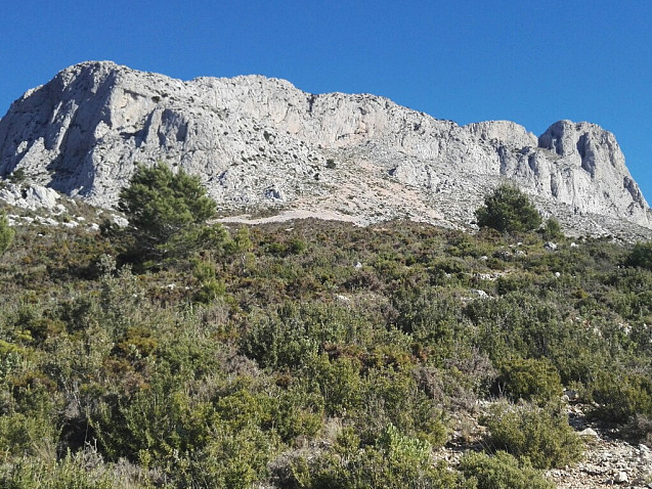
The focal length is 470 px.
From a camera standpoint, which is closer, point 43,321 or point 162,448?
point 162,448

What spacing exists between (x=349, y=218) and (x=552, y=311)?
31.9 metres

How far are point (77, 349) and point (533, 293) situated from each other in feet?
37.5

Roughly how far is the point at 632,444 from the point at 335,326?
502 centimetres

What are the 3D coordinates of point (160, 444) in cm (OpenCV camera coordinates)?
(-166, 203, 486)

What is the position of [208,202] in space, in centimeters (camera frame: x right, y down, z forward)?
(-553, -200, 2322)

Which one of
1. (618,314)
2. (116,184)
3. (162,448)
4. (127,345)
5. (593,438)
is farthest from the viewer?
(116,184)

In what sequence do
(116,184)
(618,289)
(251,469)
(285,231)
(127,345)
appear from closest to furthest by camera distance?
(251,469)
(127,345)
(618,289)
(285,231)
(116,184)

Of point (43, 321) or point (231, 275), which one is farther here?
point (231, 275)

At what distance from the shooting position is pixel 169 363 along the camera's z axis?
6444 millimetres

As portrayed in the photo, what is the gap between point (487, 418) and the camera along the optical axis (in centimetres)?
609

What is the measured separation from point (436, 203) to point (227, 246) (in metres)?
49.4

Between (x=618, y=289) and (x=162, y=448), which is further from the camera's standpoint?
(x=618, y=289)

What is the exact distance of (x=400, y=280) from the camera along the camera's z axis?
14.5 m

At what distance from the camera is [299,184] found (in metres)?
57.5

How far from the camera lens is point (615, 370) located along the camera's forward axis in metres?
7.62

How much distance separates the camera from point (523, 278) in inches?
585

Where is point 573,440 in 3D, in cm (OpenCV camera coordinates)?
(296, 234, 530)

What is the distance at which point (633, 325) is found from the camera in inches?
429

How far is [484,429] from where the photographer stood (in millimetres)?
6091

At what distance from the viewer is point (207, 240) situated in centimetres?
1888

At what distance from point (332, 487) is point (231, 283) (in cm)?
996

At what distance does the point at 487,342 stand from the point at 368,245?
12571mm
